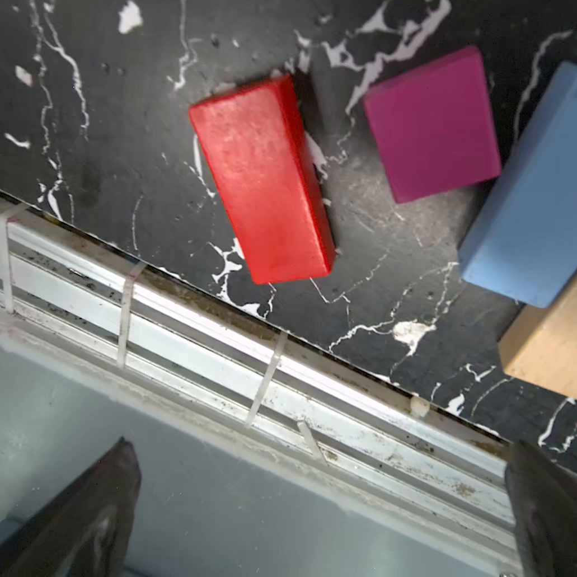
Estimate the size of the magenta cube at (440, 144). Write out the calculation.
Real size ≈ 3.1 cm
Opposite edges: (418, 68), (454, 188)
Size in the image = √((454 − 418)² + (188 − 68)²) = 125 px
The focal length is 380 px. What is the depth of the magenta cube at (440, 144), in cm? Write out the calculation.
Distance from the camera = focal length × real size ÷ size in the image = 380 × 3.1 ÷ 125 = 9.4 cm
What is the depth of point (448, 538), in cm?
22.3
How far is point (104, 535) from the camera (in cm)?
7.6
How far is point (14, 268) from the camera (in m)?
0.182
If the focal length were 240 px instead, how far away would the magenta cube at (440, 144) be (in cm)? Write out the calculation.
Distance from the camera = focal length × real size ÷ size in the image = 240 × 3.1 ÷ 125 = 6.0 cm
